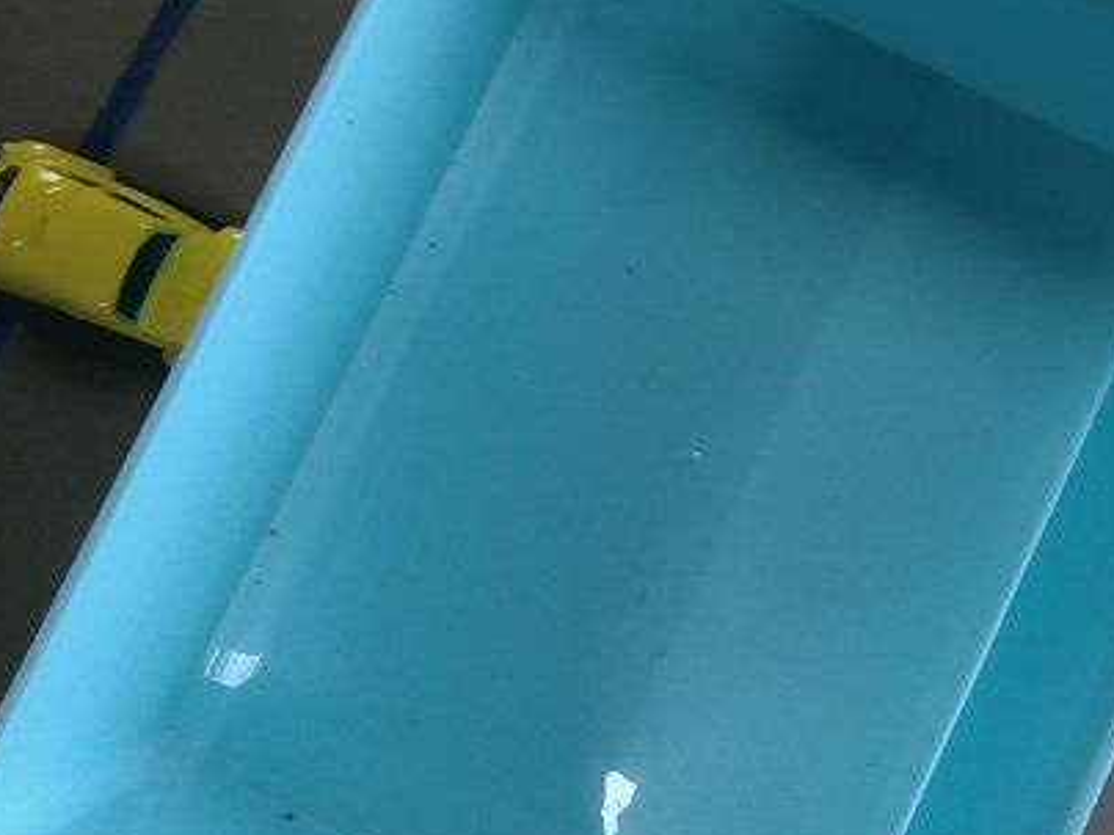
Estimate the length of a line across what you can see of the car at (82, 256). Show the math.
Actual size: about 4.4 cm
Edges: (61, 309), (116, 177)
Size in pixels = sqrt((116 - 61)^2 + (309 - 177)^2) = 143 px
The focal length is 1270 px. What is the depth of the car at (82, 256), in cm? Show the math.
Distance = focal length * actual size / size in pixels = 1270 * 4.4 / 143 = 39.1 cm
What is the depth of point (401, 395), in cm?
41.1
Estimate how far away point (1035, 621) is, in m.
0.39
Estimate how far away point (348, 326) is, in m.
0.39
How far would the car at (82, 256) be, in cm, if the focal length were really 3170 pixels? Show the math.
Distance = focal length * actual size / size in pixels = 3170 * 4.4 / 143 = 97.5 cm
